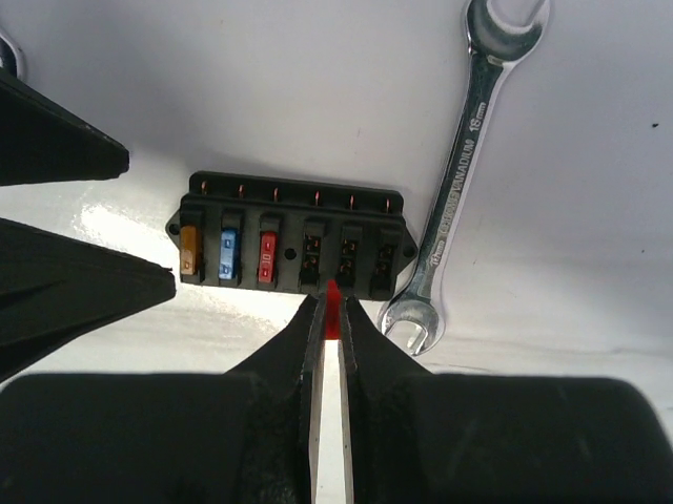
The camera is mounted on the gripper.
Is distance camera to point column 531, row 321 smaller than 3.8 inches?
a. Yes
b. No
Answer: b
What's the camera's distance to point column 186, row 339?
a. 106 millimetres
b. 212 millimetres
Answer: b
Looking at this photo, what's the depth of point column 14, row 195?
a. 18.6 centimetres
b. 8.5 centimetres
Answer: a
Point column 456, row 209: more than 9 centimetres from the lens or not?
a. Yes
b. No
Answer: a
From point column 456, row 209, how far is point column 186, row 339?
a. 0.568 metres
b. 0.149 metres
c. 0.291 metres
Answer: b
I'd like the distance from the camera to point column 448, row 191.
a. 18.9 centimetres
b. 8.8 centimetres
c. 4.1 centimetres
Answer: a
